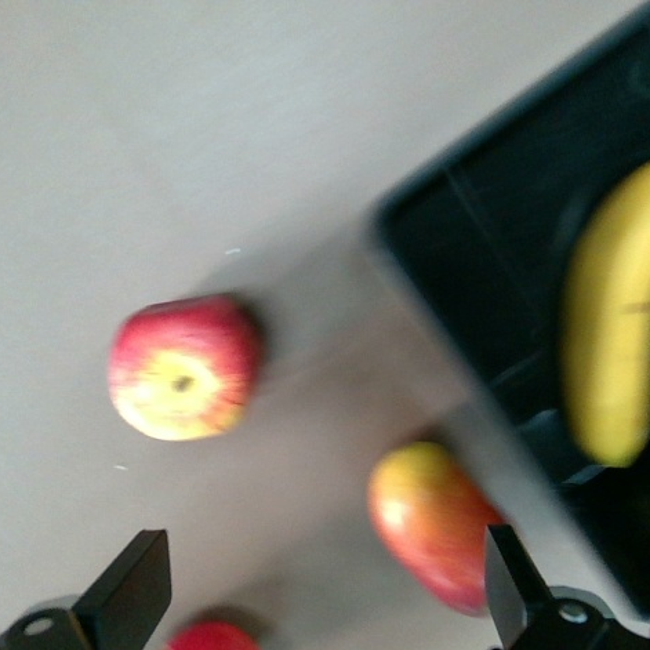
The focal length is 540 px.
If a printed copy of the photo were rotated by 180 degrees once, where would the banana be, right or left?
left

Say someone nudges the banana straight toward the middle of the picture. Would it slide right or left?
left

